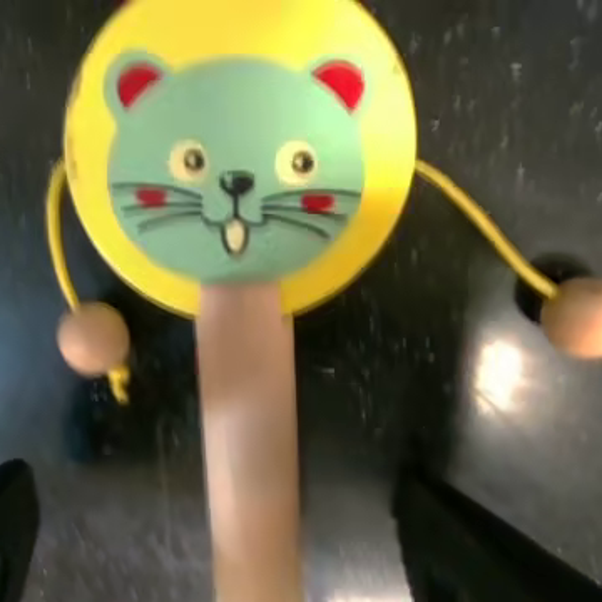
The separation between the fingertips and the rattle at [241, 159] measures 5.7 cm.
